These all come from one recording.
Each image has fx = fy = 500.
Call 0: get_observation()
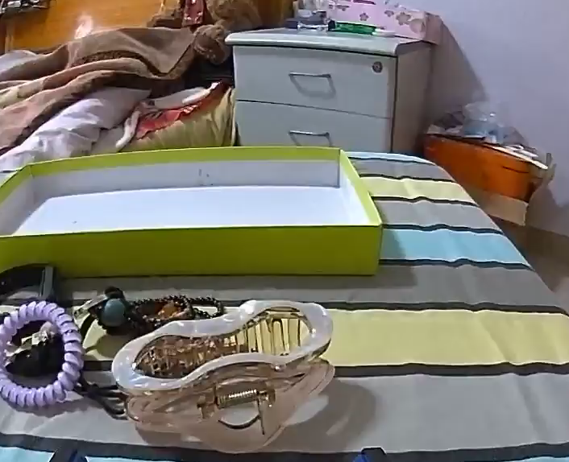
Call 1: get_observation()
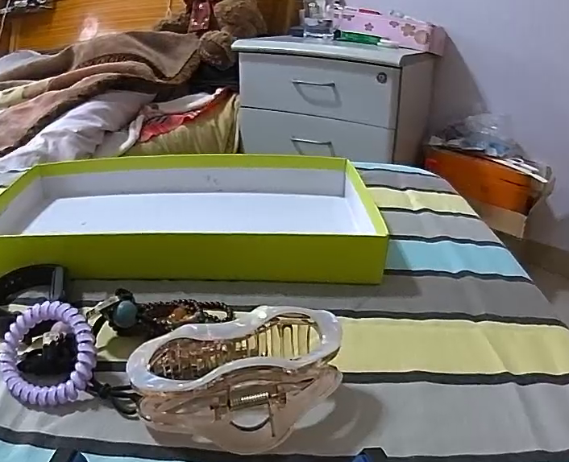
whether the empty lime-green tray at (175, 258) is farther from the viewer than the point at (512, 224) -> No
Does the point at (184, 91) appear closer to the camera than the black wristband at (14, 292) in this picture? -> No
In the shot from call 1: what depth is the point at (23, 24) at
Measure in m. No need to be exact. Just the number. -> 1.97
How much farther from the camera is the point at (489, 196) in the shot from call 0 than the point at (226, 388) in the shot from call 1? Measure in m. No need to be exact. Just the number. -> 1.03
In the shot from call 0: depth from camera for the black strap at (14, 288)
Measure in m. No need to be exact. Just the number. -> 0.28
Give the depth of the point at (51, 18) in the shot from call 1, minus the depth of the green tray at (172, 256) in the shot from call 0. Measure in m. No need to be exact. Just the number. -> 1.61
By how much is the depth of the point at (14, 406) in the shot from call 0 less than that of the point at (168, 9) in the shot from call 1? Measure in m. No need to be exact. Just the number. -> 1.46
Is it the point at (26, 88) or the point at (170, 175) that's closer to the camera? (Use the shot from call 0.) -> point at (170, 175)
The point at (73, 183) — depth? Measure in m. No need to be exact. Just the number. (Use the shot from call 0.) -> 0.41
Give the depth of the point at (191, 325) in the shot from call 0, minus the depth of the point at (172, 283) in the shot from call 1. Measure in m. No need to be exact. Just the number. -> -0.09
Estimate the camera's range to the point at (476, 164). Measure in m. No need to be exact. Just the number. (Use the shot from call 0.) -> 1.22
